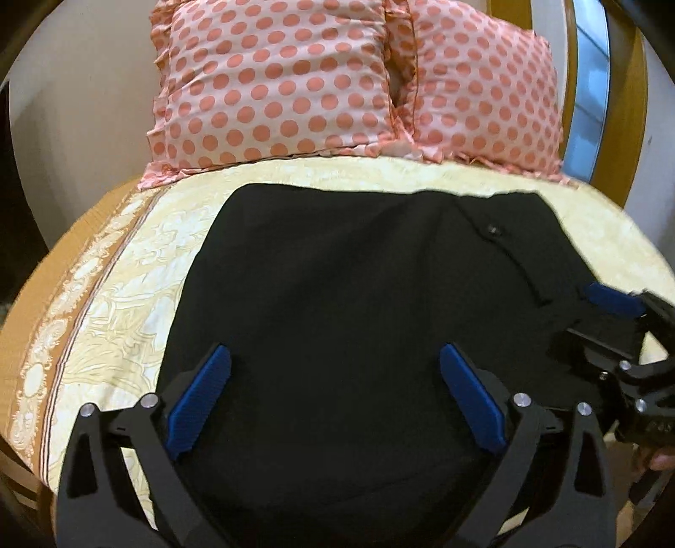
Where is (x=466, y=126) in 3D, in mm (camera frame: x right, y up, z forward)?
(233, 266, 368)

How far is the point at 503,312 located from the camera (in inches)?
4.89

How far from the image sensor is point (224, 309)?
5.17 inches

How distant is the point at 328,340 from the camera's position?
0.120 m

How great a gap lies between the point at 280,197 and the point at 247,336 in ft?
0.404

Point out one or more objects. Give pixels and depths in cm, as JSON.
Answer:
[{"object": "bed", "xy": [127, 270], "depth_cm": 19.2}, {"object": "pants", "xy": [359, 295], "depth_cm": 13.6}]

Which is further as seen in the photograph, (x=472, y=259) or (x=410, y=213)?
(x=410, y=213)

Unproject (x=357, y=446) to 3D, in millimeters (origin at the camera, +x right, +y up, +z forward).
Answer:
(8, -68, 87)

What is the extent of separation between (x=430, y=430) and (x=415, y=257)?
0.322ft

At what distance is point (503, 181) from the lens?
1.151ft

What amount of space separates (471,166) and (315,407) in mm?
458

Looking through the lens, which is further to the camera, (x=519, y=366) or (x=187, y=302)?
(x=187, y=302)

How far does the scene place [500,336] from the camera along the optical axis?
0.115 metres

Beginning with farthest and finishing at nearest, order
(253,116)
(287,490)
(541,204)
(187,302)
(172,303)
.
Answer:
(253,116)
(541,204)
(172,303)
(187,302)
(287,490)

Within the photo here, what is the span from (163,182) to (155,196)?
64mm

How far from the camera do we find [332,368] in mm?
111

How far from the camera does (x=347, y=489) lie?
74 mm

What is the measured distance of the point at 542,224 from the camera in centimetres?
17.1
